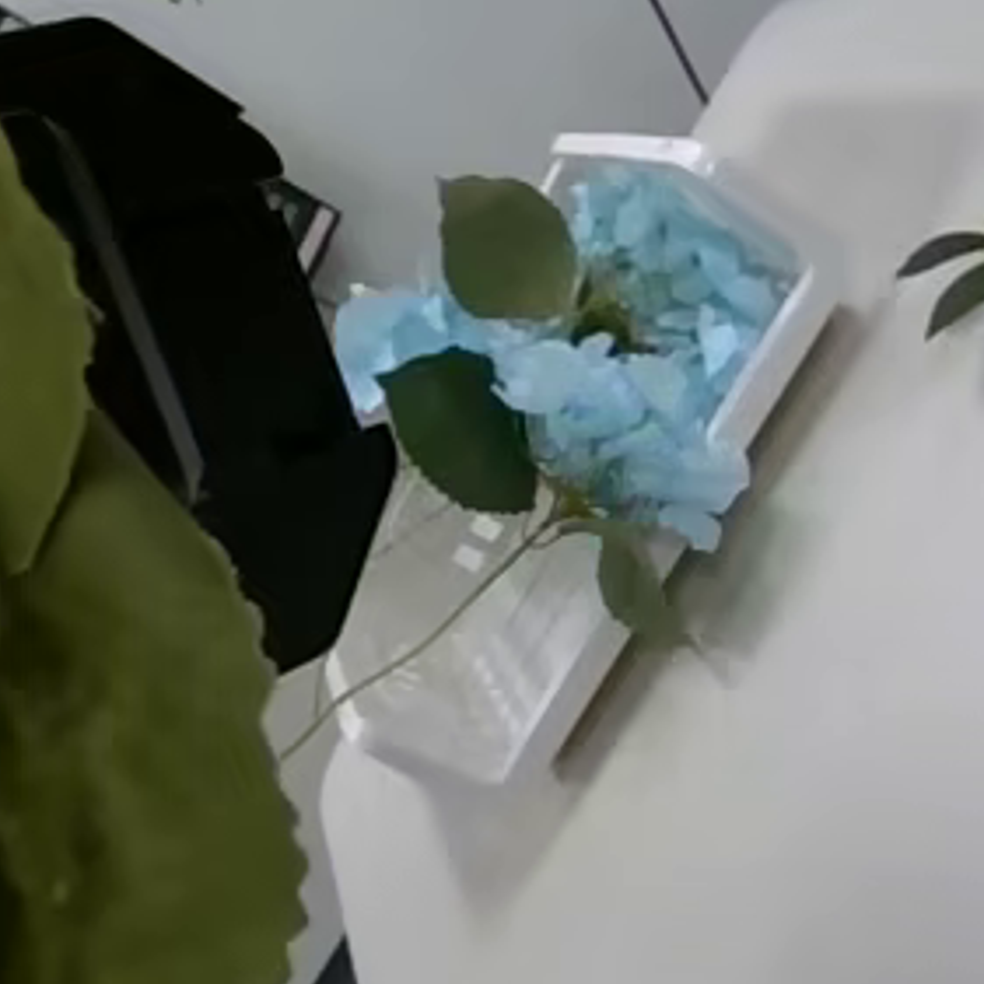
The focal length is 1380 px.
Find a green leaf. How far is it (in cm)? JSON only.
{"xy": [453, 418], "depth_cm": 69.8}
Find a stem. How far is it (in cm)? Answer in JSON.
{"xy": [548, 527], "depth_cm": 76.0}
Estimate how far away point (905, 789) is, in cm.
53.0
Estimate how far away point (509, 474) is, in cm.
70.2
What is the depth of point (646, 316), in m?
0.798
